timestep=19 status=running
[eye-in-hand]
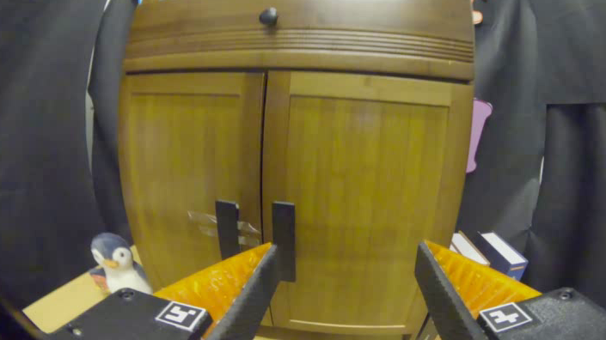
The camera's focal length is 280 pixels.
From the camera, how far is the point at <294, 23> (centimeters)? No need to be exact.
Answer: ~31 centimetres
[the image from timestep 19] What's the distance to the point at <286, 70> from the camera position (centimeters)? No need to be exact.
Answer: ~33 centimetres
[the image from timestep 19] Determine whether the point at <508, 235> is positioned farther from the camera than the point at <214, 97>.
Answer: yes
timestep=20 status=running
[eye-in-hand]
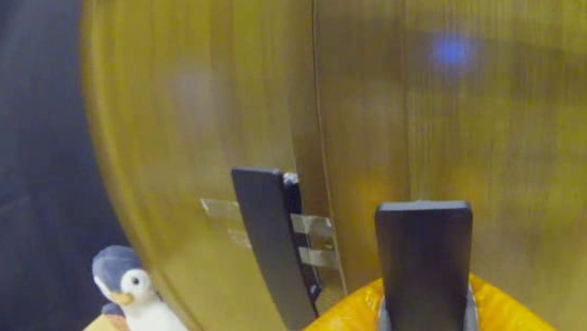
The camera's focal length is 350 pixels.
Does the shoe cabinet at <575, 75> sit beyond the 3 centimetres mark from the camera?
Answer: yes
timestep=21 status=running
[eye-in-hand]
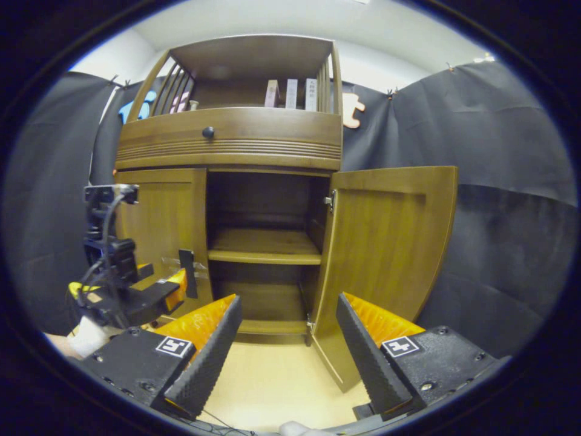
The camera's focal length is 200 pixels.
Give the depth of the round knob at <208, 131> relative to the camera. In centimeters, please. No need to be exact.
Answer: ~36 centimetres
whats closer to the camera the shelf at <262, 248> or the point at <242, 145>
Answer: the point at <242, 145>
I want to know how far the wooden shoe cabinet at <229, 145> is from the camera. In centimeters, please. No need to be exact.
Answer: ~39 centimetres
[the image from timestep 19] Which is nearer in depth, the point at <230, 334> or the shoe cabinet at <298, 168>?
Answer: the point at <230, 334>
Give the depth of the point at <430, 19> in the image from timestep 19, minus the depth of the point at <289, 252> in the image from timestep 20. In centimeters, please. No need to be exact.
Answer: 18 centimetres
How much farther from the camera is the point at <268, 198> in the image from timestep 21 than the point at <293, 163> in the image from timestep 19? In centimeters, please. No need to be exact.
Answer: 43 centimetres
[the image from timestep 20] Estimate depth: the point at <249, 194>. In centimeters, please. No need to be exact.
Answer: ~10 centimetres
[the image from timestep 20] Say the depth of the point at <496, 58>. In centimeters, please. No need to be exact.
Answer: ~7 centimetres
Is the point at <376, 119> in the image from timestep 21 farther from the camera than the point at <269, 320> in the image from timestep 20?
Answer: yes
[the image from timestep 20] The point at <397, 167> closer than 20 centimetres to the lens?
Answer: yes
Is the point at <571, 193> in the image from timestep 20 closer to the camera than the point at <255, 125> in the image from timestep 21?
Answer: yes
